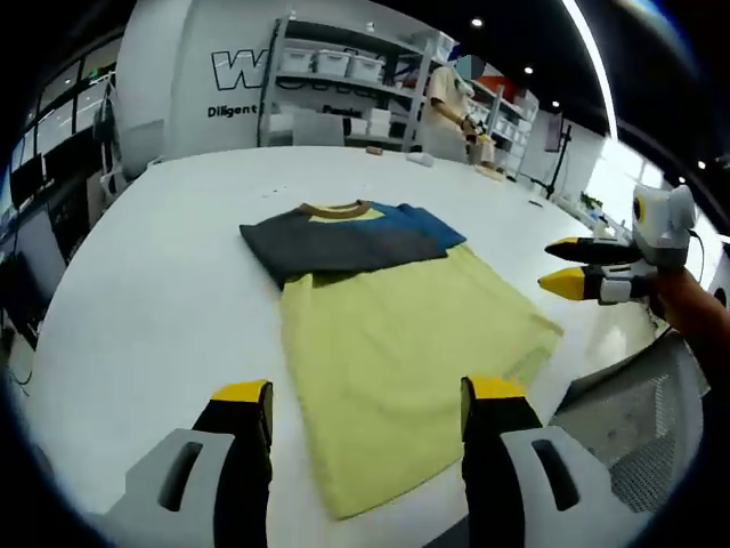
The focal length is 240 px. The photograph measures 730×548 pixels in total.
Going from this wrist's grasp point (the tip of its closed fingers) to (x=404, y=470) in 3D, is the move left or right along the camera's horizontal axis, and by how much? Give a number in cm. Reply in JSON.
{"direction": "right", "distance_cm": 2.7}

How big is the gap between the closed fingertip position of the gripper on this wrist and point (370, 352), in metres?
0.094

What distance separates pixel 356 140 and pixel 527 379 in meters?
2.554

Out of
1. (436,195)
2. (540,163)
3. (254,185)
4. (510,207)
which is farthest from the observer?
(540,163)

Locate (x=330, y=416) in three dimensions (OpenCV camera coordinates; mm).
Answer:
(-31, 108, 160)

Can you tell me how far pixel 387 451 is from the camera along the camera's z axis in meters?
0.144

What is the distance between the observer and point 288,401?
0.163 meters

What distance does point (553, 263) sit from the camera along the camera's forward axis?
482 mm

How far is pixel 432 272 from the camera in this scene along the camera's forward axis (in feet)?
1.110

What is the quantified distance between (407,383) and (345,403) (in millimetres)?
59

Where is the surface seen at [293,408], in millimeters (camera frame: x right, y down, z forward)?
(-59, 103, 159)

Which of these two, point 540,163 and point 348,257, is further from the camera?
point 540,163

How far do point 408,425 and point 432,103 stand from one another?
1.723 metres

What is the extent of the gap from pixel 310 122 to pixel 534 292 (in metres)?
1.928

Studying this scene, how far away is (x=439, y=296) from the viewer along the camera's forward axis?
29.9 cm

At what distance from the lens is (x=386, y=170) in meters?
0.794

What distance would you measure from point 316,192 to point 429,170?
65.1cm

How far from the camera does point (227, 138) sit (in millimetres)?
1865

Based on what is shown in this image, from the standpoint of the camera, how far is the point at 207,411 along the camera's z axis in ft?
0.218

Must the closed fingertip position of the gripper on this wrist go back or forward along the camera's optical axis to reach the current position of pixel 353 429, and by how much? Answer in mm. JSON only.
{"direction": "forward", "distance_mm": 31}

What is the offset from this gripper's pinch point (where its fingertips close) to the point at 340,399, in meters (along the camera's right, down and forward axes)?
(-0.021, 0.049, 0.049)

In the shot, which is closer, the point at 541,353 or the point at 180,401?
the point at 180,401

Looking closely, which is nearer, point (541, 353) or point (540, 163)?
point (541, 353)

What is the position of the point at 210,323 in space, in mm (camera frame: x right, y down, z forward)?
(-159, 49, 200)

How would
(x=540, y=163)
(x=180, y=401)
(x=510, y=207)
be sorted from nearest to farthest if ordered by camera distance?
(x=180, y=401) < (x=510, y=207) < (x=540, y=163)

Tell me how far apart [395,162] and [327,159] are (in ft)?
0.982

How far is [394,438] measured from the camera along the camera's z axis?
0.153 m
